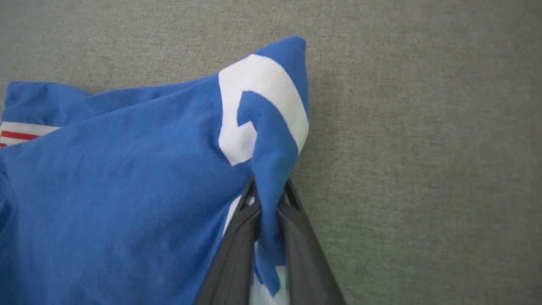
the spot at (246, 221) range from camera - 7 cm
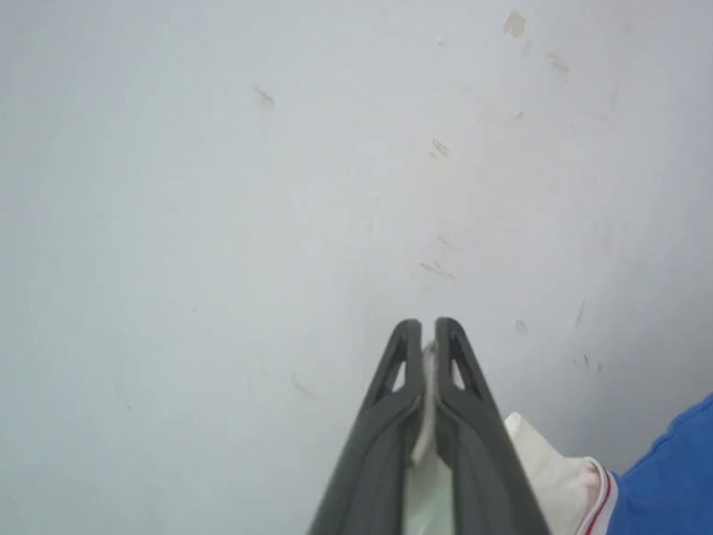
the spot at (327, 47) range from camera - 33 cm
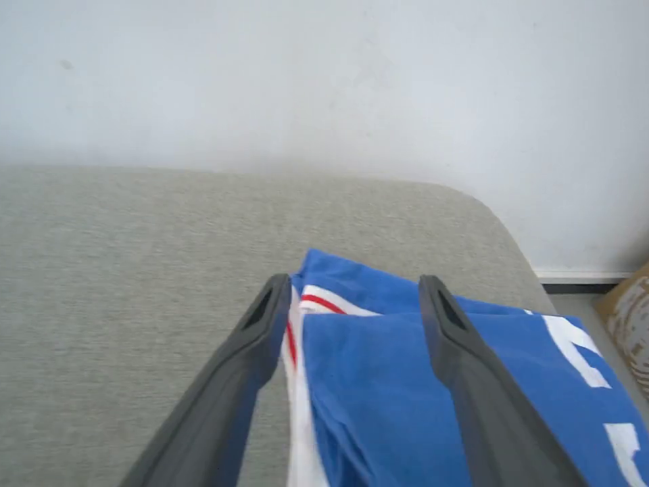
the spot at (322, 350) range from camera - 18 cm
